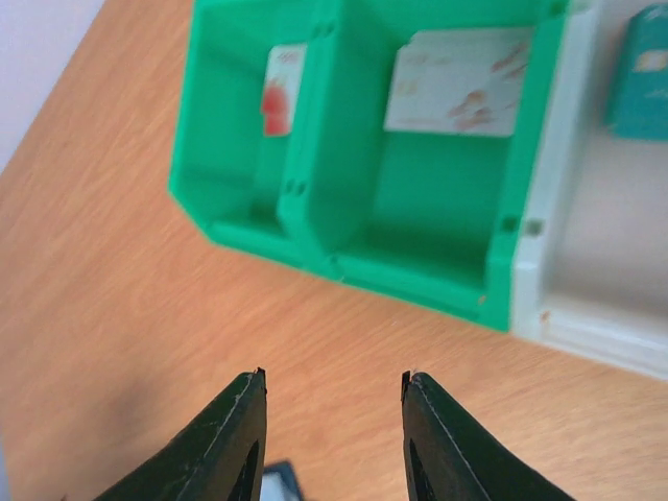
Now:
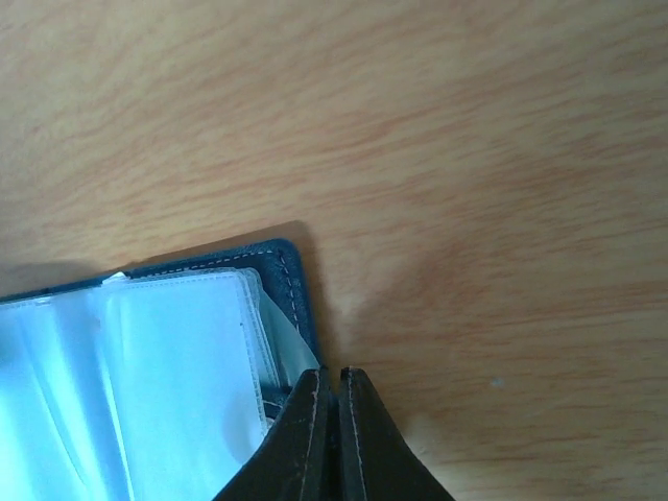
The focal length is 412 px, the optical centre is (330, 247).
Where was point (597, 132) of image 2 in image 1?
[338, 395]
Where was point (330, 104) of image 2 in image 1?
[281, 392]
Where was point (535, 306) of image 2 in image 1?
[341, 444]
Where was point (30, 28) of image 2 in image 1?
[191, 371]
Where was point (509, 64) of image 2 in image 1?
[316, 379]
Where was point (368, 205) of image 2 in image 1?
[297, 420]
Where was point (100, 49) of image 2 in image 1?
[215, 377]
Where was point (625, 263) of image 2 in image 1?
[354, 428]
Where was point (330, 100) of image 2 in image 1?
[281, 391]
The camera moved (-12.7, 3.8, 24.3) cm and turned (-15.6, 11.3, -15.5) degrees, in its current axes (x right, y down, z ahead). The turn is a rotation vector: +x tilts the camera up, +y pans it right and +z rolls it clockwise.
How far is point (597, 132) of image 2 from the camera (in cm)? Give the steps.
Same point in image 1: (338, 395)
Lens distortion: small
Without the rotation = (338, 395) rotated by (15.6, -11.3, 15.5) degrees = (234, 266)
Parallax in x = 234 − 597 = -363 px
Pixels from centre = 234 − 330 = -96 px
Depth = (focal length × move right − pixels from centre × move ahead) ÷ parallax = (412 × (-12.7) − (-96) × 24.3) ÷ (-363) = (-5232.4 − (-2332.8)) ÷ (-363) = -2899.6 ÷ (-363) = 8.0 cm
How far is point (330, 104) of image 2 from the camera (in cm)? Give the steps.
Same point in image 1: (281, 392)
Lens distortion: small
Without the rotation = (281, 392) rotated by (15.6, -11.3, 15.5) degrees = (178, 250)
Parallax in x = 178 − 330 = -152 px
Pixels from centre = 178 − 330 = -152 px
Depth = (focal length × move right − pixels from centre × move ahead) ÷ parallax = (412 × (-12.7) − (-152) × 24.3) ÷ (-152) = (-5232.4 − (-3693.6)) ÷ (-152) = -1538.8 ÷ (-152) = 10.1 cm
